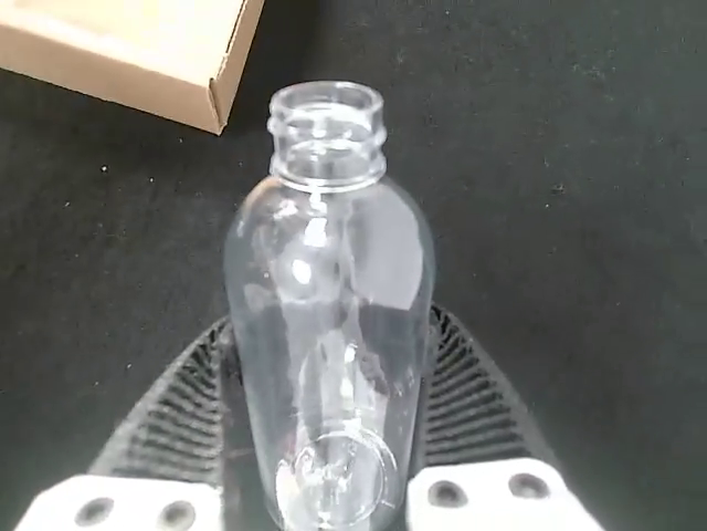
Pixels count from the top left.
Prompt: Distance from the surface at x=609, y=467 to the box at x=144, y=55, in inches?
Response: 10.2

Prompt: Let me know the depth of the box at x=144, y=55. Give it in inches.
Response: 7.1

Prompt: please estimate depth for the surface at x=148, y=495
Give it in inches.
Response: 3.5

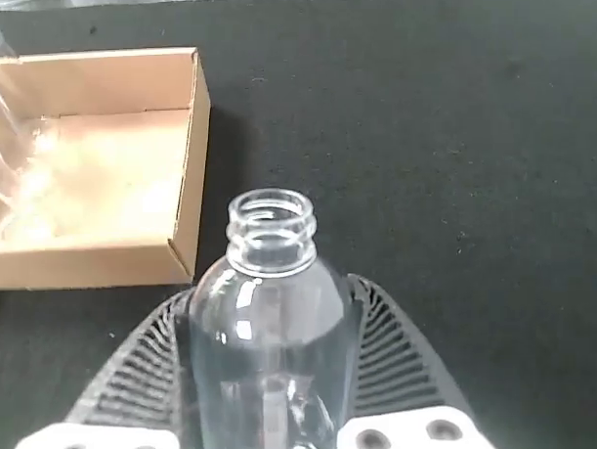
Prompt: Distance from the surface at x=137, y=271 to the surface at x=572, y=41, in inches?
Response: 13.1

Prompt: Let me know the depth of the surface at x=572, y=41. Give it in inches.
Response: 12.6

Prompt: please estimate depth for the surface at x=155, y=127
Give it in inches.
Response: 12.4

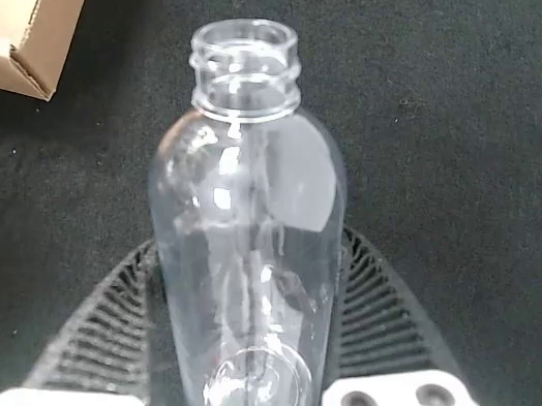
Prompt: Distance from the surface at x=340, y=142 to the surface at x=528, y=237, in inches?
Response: 4.1

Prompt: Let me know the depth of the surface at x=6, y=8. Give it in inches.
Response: 8.7

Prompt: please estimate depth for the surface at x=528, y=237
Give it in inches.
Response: 9.3

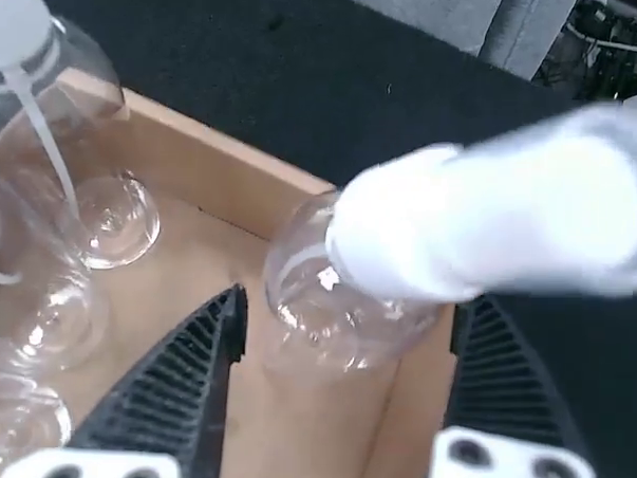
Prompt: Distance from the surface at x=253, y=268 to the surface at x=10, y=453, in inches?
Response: 4.0

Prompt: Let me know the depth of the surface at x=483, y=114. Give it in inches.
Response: 8.9

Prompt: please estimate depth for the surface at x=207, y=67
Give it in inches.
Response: 8.7

